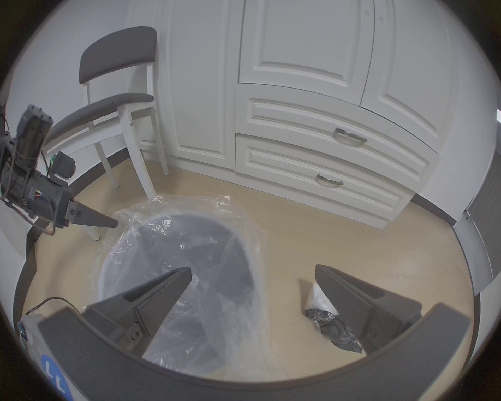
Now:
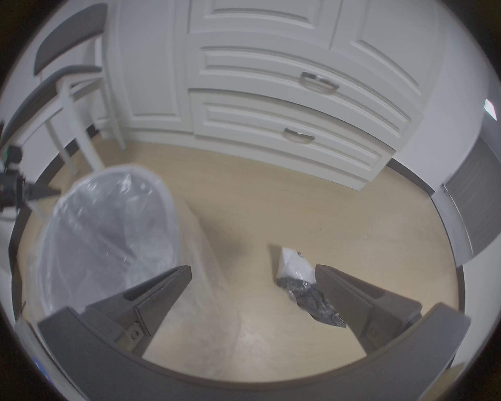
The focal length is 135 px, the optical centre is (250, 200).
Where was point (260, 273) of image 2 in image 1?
[289, 303]
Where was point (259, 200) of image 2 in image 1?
[291, 238]
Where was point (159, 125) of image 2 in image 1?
[202, 159]
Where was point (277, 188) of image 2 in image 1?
[307, 227]
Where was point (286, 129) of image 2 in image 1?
[318, 175]
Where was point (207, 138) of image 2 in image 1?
[246, 176]
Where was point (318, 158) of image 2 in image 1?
[345, 201]
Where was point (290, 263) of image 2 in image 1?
[318, 297]
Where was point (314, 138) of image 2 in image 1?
[342, 183]
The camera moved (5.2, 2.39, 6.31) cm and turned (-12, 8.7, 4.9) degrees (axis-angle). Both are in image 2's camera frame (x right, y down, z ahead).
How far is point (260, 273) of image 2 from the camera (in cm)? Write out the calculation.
In image 1: (289, 303)
Lens distortion: too large to triangulate
Depth ≈ 30.9 cm
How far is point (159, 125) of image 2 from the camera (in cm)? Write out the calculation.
In image 1: (202, 159)
Lens distortion: too large to triangulate
Depth ≈ 48.0 cm
